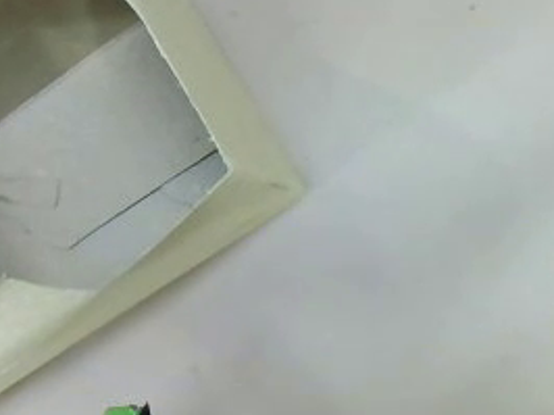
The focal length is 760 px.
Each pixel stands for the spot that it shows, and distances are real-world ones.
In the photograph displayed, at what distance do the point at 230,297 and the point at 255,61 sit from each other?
0.08m

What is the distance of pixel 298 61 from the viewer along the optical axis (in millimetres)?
245

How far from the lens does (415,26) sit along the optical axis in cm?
23.7

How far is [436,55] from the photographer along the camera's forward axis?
0.23 metres

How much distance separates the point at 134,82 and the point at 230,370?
0.10m

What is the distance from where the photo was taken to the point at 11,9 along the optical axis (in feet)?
0.68

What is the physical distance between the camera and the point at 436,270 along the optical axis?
0.23 metres

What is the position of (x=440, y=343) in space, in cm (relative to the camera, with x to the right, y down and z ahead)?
(5.0, 4.2, 22.8)

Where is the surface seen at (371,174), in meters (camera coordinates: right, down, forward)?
(0.030, -0.011, 0.237)

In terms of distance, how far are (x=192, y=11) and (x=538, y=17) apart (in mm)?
113

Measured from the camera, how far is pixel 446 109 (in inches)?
9.18

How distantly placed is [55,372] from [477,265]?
0.489 ft

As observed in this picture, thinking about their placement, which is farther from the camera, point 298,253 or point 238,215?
point 298,253

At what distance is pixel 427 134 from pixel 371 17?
4.3 cm

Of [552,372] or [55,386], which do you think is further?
[55,386]

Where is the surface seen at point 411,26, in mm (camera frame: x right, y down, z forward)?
(43, -59, 237)

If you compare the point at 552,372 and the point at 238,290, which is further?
the point at 238,290

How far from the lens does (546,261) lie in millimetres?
223

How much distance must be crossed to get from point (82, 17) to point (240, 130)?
0.07 meters

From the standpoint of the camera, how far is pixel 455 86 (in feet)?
0.77

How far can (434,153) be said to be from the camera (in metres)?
0.23
